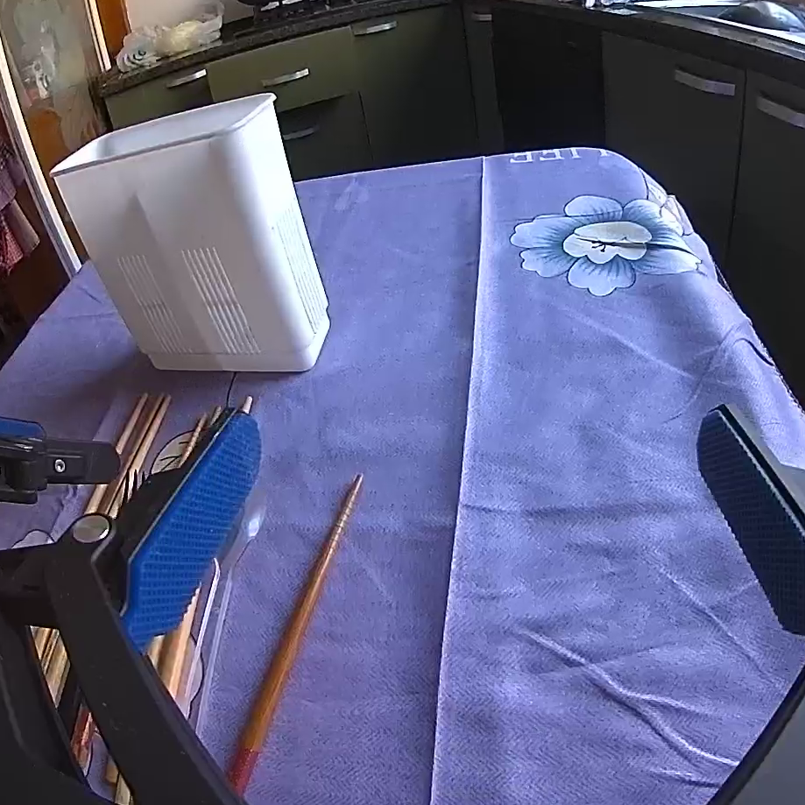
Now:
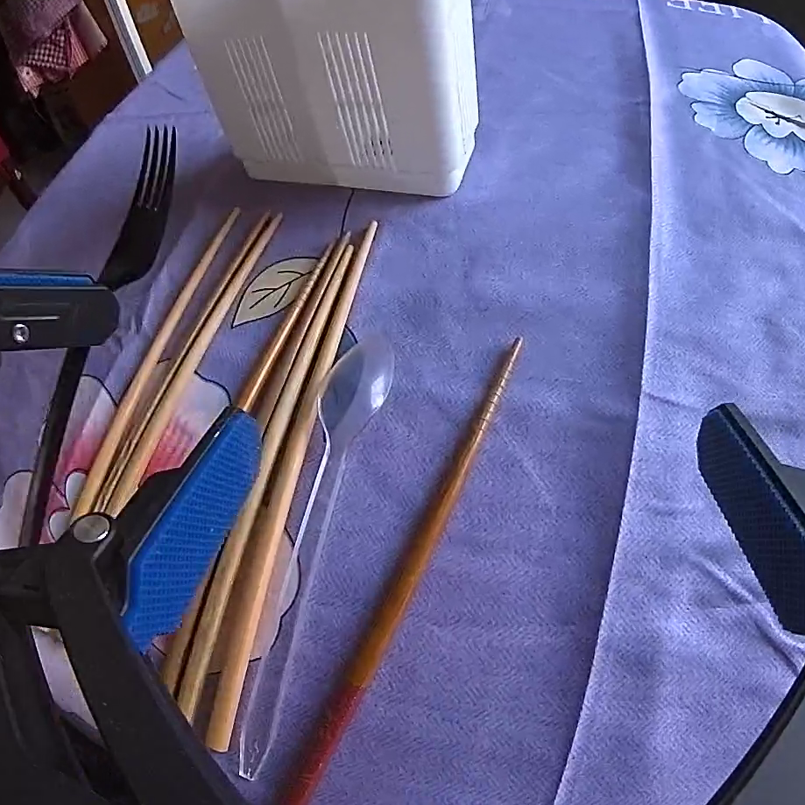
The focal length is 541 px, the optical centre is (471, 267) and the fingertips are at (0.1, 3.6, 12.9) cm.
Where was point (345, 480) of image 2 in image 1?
[232, 596]
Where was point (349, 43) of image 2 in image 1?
[204, 256]
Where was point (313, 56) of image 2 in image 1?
[181, 268]
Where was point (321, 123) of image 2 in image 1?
[197, 320]
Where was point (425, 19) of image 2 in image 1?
[253, 236]
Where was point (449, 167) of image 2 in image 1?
[302, 347]
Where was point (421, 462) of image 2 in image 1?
[289, 577]
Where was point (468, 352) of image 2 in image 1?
[322, 491]
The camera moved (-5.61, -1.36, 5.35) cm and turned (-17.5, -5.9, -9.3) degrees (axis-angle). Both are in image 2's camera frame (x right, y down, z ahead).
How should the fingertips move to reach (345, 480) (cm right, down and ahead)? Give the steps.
In image 1: (232, 596)
Lens distortion: too large to triangulate
Depth by eye ≈ 18.5 cm
Right of the camera ≈ -4.7 cm
Down from the camera ≈ 7.9 cm
From the fingertips = (right, down, depth) - fingertips = (-4.7, 7.9, 18.5) - (0.1, 3.6, 12.9) = (-4.8, 4.3, 5.6) cm
Would closing now pinch that exact spot? no
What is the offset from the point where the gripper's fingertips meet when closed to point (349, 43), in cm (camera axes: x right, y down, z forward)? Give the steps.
In image 1: (204, 256)
Lens distortion: too large to triangulate
Depth by eye ≈ 21.1 cm
Right of the camera ≈ -5.2 cm
Down from the camera ≈ -9.5 cm
From the fingertips = (right, down, depth) - fingertips = (-5.2, -9.5, 21.1) - (0.1, 3.6, 12.9) = (-5.3, -13.1, 8.2) cm
Would closing now pinch that exact spot? no
